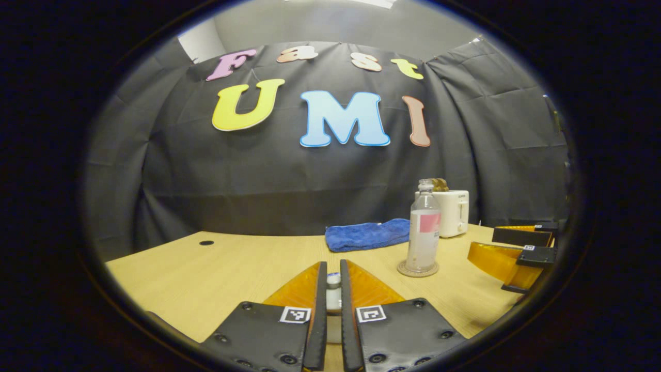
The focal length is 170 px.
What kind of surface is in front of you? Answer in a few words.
A light wood-coloured tabletop
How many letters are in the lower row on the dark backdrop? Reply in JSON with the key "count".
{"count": 3}
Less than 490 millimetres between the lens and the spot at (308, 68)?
No.
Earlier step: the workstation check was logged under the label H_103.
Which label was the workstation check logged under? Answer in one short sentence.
The workstation check was logged under the label H_103.
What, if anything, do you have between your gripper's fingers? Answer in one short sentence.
A small object with a pale, silvery top seems to be between the fingers, though it's mostly hidden and I can't tell if they're touching it.
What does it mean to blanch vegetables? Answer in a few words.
Boil briefly, then cool in ice water
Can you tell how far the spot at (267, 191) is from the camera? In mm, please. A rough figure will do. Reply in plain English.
Depth: 618 millimetres.
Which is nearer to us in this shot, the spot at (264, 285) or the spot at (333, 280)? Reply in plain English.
The nearer one is the spot at (333, 280).
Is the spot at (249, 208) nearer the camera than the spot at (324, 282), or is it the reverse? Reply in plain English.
The spot at (324, 282) is closer to the camera.
